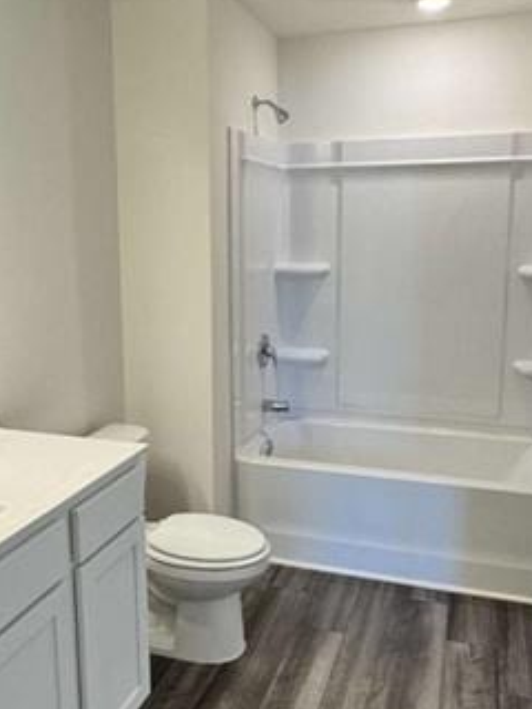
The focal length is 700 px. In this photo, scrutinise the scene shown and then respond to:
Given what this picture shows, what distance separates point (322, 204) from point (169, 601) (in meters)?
2.08

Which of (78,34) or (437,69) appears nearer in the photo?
(78,34)

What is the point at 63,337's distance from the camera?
246 centimetres

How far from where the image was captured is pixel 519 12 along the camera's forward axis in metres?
3.15

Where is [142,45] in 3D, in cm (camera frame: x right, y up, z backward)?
(-48, 120, -264)

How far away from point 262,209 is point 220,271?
612mm

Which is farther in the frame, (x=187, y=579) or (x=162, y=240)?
(x=162, y=240)

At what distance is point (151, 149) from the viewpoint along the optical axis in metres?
2.69

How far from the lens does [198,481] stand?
2.88 metres

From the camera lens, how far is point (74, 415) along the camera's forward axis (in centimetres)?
257

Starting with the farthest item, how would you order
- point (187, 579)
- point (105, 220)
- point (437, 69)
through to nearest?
1. point (437, 69)
2. point (105, 220)
3. point (187, 579)

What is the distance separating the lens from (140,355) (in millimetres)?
2874

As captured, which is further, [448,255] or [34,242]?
[448,255]

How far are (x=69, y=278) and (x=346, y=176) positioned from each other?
1.64 m

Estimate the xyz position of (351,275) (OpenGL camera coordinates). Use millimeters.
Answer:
(428, 410, -3566)

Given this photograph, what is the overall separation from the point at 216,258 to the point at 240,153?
50cm

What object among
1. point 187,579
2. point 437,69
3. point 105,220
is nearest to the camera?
point 187,579

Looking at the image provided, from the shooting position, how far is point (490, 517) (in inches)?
110

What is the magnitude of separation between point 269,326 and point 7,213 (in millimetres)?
1627

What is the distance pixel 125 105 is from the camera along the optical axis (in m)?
2.70

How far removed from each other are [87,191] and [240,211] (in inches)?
27.0

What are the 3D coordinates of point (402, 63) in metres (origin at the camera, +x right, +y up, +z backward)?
(0.65, 1.42, -3.37)

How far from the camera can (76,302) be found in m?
2.53
